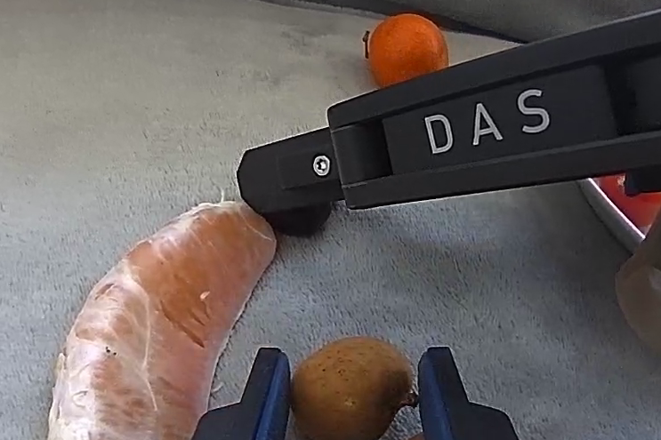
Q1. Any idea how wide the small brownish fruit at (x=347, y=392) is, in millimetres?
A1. 29 millimetres

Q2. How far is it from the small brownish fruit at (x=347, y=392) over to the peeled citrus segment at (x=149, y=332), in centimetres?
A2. 4.7 centimetres

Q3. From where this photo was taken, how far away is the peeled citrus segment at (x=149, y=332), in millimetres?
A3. 118 millimetres

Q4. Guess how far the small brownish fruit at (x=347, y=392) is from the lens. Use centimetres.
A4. 11.6 centimetres

